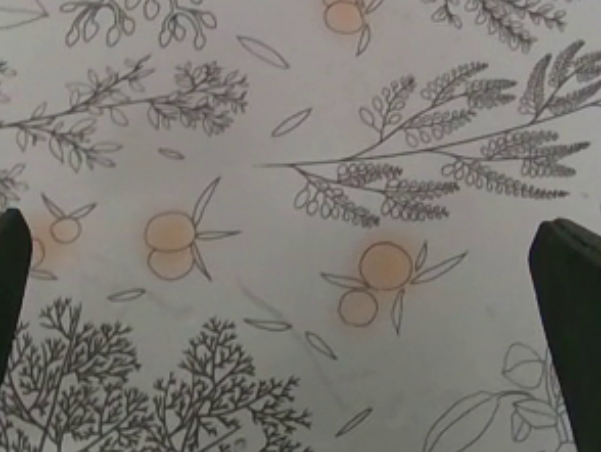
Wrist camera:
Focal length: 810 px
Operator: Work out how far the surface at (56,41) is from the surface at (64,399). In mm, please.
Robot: Roughly 80 mm.
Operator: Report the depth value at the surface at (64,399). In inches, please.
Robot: Roughly 7 in.
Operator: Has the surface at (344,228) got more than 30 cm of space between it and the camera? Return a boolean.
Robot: false
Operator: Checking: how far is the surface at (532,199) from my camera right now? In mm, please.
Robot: Estimated at 186 mm.
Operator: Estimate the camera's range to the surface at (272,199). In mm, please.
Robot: I'd say 180 mm.
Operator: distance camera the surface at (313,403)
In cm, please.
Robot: I'd say 17 cm.
